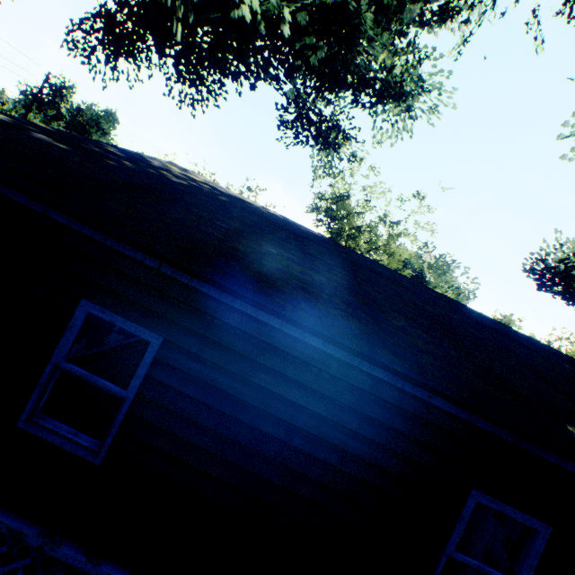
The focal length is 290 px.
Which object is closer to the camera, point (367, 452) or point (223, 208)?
point (367, 452)

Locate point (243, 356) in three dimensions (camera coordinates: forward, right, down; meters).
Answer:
(3.34, -0.52, 0.80)

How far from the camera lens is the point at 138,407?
10.8 feet

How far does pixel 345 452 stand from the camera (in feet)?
10.9

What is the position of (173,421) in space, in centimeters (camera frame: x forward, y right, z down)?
(330, -130, 154)

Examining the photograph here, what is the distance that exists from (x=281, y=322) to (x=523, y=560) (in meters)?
4.23

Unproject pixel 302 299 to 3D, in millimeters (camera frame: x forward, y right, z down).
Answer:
(2494, 129, 105)

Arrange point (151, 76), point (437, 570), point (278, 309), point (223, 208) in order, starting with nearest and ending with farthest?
point (278, 309)
point (437, 570)
point (223, 208)
point (151, 76)

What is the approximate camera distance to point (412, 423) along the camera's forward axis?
11.0ft

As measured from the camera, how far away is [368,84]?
2375cm

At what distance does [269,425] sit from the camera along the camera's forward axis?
131 inches

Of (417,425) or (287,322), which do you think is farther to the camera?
(417,425)

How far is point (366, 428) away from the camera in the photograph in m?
3.34

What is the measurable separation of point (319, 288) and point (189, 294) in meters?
1.52

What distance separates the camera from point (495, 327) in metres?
7.01

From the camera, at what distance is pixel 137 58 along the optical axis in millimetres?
22141

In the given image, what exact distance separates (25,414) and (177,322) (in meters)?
1.98

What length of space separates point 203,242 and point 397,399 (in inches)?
110

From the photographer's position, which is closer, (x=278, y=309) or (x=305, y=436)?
(x=278, y=309)

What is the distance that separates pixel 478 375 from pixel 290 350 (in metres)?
1.90

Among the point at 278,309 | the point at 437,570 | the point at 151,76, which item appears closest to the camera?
the point at 278,309

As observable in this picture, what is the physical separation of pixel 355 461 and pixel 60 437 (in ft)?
11.2

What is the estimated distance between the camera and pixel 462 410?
84.3 inches
